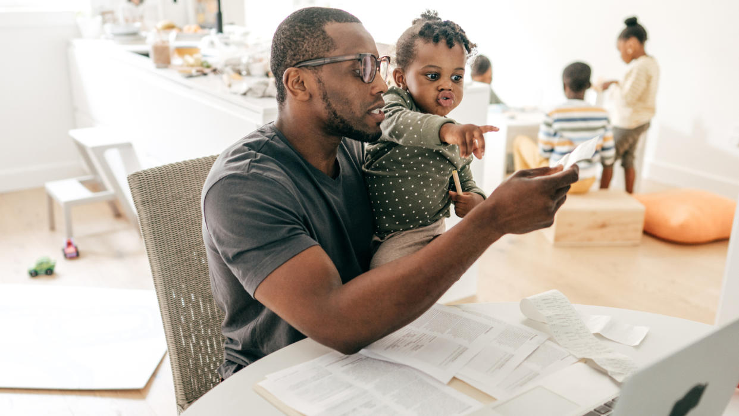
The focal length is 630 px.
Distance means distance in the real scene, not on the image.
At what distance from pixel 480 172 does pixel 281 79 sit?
161cm

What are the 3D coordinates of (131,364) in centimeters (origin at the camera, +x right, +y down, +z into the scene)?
(-87, 57, 231)

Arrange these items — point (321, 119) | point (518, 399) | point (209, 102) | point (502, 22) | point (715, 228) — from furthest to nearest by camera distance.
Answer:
point (502, 22) > point (715, 228) > point (209, 102) > point (321, 119) > point (518, 399)

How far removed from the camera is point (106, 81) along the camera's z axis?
3.80 m

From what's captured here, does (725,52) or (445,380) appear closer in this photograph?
(445,380)

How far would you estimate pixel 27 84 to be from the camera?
4.18 metres

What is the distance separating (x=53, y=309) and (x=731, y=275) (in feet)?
8.63

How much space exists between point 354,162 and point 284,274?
1.50 feet

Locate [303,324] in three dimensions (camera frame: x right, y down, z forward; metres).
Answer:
(-0.10, 0.19, 1.00)

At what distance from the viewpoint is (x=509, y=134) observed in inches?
167

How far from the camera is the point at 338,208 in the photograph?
1.25 metres

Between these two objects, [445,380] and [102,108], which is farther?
[102,108]

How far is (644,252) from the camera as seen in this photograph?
338cm

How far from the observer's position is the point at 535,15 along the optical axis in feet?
17.6

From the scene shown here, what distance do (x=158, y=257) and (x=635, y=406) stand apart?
100 cm

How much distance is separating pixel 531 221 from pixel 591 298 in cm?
202

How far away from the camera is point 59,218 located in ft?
12.4

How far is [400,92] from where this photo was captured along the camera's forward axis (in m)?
1.41

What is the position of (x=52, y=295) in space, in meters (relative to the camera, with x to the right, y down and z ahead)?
(-1.42, 0.39, 2.83)

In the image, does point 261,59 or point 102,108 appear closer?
point 261,59

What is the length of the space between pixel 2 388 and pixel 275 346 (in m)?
1.51

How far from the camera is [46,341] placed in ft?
8.11

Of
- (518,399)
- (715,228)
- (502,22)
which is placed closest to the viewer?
(518,399)
